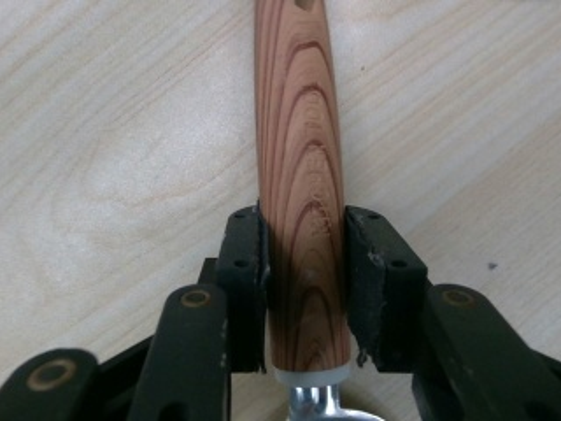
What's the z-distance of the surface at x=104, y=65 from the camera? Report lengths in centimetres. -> 11.1 centimetres
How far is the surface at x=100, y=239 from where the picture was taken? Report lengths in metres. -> 0.112 metres
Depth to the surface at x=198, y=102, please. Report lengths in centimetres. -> 11.2 centimetres
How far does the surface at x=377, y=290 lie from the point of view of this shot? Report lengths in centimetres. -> 7.1 centimetres
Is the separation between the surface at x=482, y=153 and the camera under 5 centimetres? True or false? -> false
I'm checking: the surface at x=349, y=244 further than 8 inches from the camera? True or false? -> false
